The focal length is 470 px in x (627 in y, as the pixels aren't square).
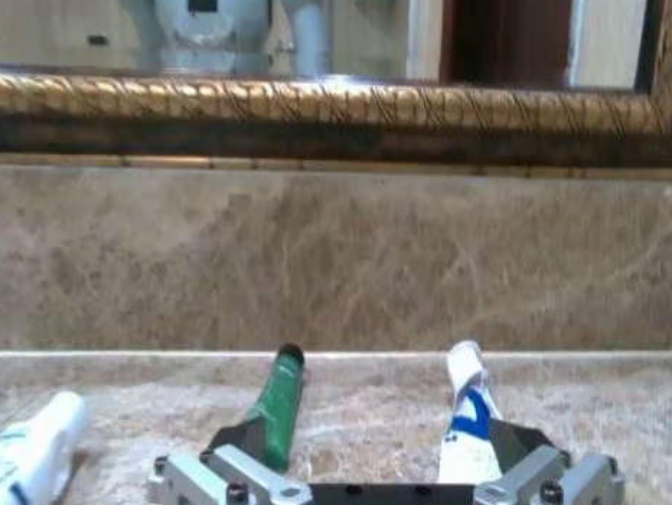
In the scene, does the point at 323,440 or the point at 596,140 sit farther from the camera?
the point at 596,140

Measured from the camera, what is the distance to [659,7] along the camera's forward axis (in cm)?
38.4

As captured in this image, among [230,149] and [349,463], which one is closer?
[349,463]

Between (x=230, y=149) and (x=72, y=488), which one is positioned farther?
(x=230, y=149)

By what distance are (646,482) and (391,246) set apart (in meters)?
0.227

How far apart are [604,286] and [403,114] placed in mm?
230

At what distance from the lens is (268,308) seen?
41.9 centimetres

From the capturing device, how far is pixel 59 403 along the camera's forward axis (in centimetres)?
28.9

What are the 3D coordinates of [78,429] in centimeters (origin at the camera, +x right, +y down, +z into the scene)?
(-15.7, 8.1, 28.8)

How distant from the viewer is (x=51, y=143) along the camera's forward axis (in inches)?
15.36

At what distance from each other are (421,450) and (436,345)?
131 mm

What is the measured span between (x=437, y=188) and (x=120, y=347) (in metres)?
0.298

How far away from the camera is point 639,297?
0.432 m

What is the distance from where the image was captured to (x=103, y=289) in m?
0.411

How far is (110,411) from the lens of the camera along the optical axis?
0.344 meters

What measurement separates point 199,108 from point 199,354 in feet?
0.521

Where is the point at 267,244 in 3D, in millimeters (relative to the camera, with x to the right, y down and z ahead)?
(-59, -5, 410)

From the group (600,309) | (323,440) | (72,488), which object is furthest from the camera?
(600,309)

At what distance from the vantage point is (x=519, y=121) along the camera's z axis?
1.275ft

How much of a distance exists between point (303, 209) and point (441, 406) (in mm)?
167

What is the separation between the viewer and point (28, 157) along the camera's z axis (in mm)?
392

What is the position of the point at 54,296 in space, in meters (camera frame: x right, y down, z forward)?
(-0.242, 0.029, 0.411)

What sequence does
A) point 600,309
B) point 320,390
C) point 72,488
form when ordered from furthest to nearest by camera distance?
point 600,309
point 320,390
point 72,488
